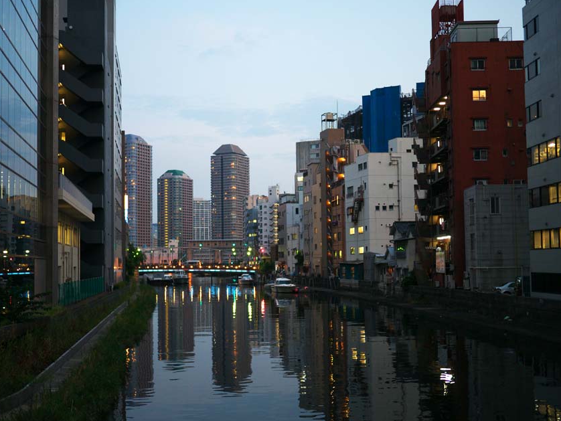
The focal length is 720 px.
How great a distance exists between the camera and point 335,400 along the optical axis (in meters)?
21.9

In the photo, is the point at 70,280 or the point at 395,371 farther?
the point at 70,280

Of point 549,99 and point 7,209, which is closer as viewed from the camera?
point 7,209

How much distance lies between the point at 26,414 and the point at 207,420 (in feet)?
17.4

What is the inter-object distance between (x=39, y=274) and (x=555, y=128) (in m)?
35.3

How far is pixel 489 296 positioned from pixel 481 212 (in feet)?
52.7

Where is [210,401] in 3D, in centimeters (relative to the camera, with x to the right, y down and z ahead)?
(-217, 591, 2210)

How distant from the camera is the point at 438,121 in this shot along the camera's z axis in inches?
2949

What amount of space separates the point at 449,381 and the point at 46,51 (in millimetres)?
34937

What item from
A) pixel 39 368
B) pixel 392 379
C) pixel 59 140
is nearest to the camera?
pixel 39 368

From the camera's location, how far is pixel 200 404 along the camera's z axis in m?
21.5

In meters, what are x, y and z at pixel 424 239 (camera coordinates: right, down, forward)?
(15.89, 3.19, 79.75)

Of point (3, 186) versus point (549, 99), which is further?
point (549, 99)

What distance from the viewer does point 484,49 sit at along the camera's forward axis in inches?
2743

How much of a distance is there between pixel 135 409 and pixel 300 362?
11609mm

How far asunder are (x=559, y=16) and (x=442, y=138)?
27217 millimetres

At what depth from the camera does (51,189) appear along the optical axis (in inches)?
1823

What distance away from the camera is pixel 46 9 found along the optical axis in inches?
1871

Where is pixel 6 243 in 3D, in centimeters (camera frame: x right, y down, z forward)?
(-1266, 155, 3278)

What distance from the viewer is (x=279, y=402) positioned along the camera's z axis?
21712mm

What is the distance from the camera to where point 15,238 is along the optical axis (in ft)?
115

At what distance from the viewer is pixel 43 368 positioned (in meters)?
21.9

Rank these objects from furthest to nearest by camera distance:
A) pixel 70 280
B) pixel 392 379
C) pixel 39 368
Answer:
pixel 70 280 → pixel 392 379 → pixel 39 368
